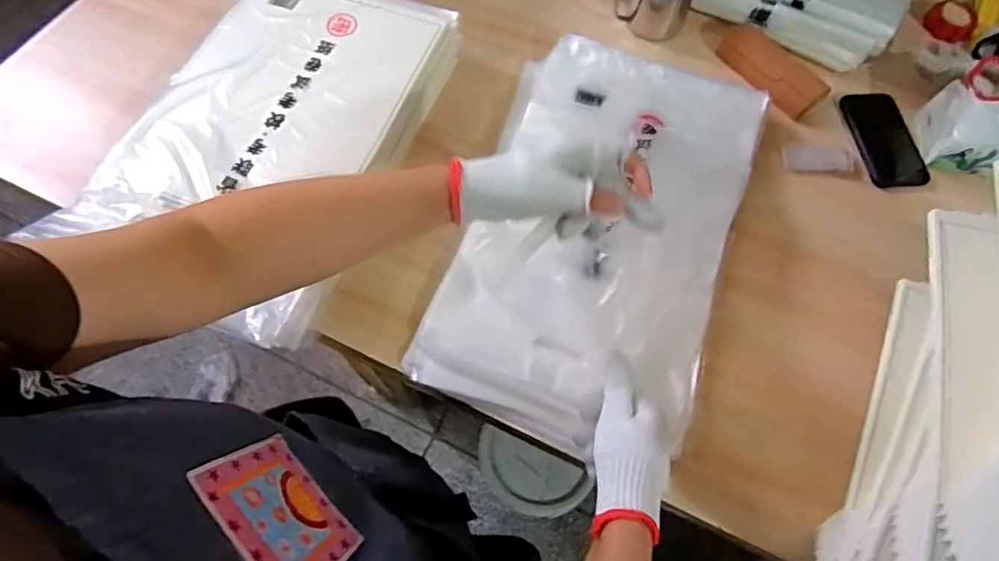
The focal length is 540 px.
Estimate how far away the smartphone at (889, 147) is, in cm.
75.2
